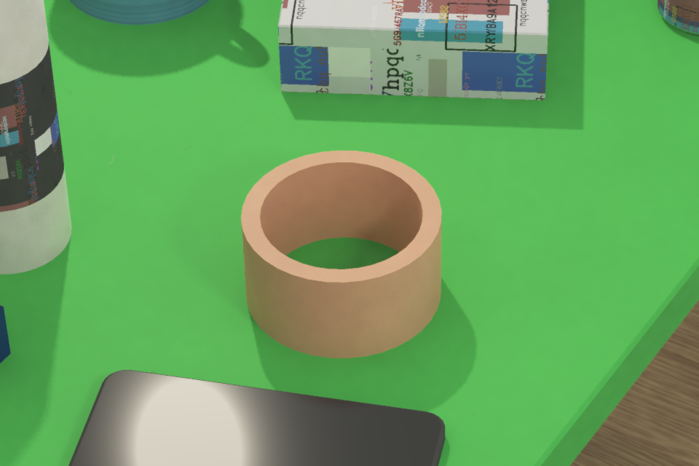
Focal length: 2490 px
What's the z-distance of the spot at column 28, row 437 from the camera (meters)? Answer: About 1.12 m.
Is the spot at column 357, row 46 nearer the camera than the spot at column 518, row 464, or is it the reverse? Answer: The spot at column 518, row 464.
Please report the distance between the lens and the spot at column 47, row 255. (Unit: meters) Answer: About 1.21 m.
how far is the spot at column 435, row 172 from the spot at column 136, row 67 in real life
(Unit: meters) Answer: About 0.18 m.
the camera and the spot at column 136, row 67 less than 0.72 m apart? Answer yes or no. Answer: No.
Can you tell if the spot at column 62, row 88 is more than 2 m away from the camera? Answer yes or no. Answer: No.
Camera distance of the spot at column 435, row 172 (meters)? Answer: About 1.26 m.
Distance between the spot at column 47, row 255 and the spot at column 518, row 464 please
(Unit: meters) Answer: About 0.26 m.
